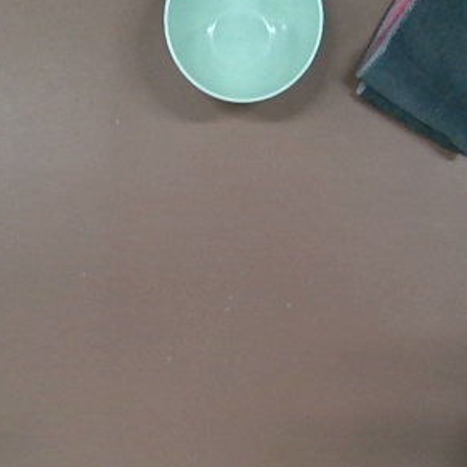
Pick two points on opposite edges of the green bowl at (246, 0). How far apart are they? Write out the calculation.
Real size ≈ 12.2 cm
Opposite edges: (164, 18), (323, 18)
Size in pixels = 323 - 164 = 159 px
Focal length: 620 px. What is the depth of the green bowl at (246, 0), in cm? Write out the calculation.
Depth = focal length * real size / size in pixels = 620 * 12.2 / 159 = 47.6 cm
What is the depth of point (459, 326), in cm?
55.5
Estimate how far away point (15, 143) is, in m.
0.531
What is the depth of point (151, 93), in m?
0.523
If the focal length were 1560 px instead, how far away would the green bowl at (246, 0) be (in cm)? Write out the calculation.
Depth = focal length * real size / size in pixels = 1560 * 12.2 / 159 = 119.7 cm
